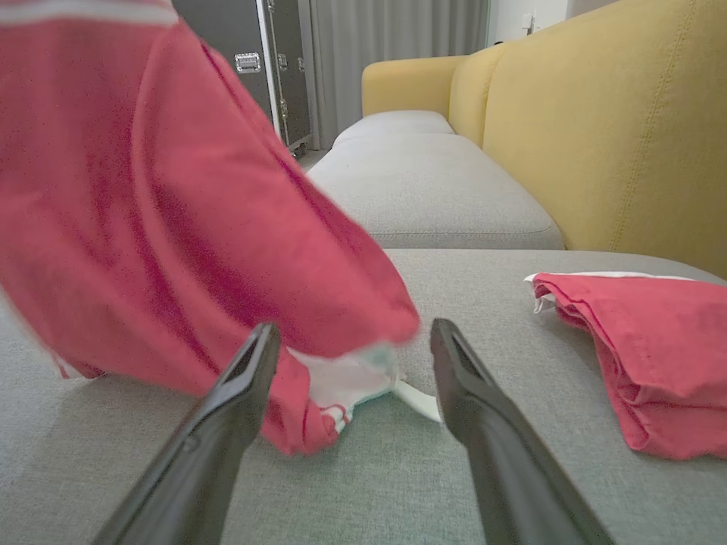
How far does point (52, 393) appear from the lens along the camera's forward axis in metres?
0.23

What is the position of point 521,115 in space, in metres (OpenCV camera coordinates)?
(0.405, -0.402, 1.003)

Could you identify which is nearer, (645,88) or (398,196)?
(645,88)

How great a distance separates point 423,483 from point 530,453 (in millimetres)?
138

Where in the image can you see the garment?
(129, 212)

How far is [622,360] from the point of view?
0.661 feet

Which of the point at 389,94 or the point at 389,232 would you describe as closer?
the point at 389,232

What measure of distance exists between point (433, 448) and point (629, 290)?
0.17 meters

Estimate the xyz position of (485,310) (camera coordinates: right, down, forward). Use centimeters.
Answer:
(10.0, 3.2, 31.0)

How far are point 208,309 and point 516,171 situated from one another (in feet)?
3.21

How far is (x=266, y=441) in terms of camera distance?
200 millimetres

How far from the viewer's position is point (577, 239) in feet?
2.08

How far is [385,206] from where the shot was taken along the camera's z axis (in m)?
0.68

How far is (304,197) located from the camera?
22.3cm

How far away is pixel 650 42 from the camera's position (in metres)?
0.50

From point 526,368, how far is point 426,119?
6.819 ft

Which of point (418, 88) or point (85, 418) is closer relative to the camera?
point (85, 418)

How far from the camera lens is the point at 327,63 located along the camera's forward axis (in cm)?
335.3
